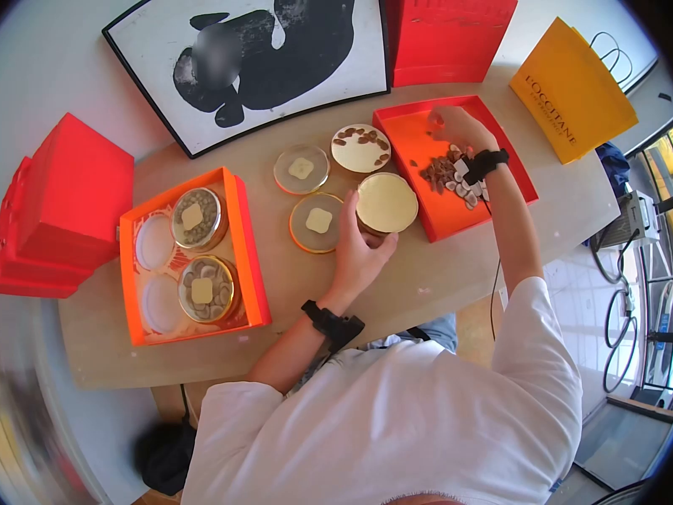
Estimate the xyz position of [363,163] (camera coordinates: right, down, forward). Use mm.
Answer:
(51, -164, 456)

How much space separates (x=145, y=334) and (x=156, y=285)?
10.7 centimetres

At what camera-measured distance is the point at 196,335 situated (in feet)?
1.312

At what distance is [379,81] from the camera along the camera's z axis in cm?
48.1

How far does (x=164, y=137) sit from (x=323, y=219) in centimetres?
50.5

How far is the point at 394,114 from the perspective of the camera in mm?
481

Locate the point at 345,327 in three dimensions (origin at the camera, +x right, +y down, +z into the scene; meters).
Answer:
(0.016, 0.122, 0.408)

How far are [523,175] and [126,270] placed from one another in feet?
2.820

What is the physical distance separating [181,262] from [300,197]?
10.30 inches

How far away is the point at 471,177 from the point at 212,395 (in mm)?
553

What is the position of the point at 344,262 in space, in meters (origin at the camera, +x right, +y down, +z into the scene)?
(0.012, 0.016, 0.408)

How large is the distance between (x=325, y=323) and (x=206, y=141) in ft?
1.501

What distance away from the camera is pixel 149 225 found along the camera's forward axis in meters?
0.443

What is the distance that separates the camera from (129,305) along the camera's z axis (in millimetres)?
379

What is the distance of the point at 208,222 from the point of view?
0.404 metres

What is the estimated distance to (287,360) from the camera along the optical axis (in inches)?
14.75

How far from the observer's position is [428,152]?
1.596 feet

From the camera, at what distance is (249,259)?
423 millimetres
